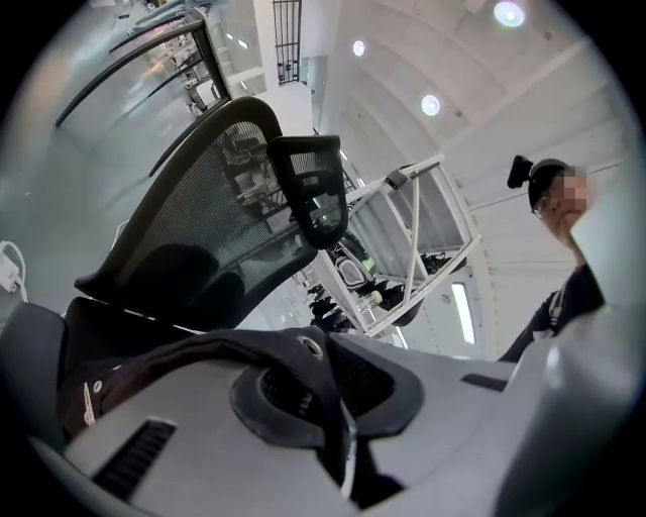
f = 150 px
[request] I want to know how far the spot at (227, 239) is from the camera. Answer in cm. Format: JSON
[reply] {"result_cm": 32.1}
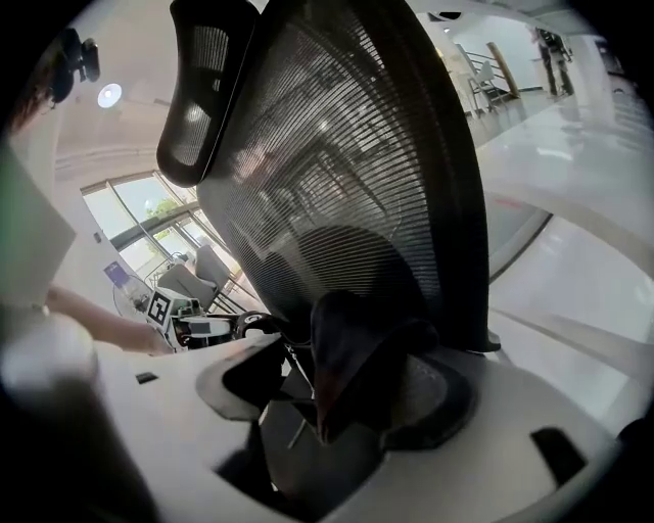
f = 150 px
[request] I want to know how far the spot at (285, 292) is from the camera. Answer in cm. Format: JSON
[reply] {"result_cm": 29.4}
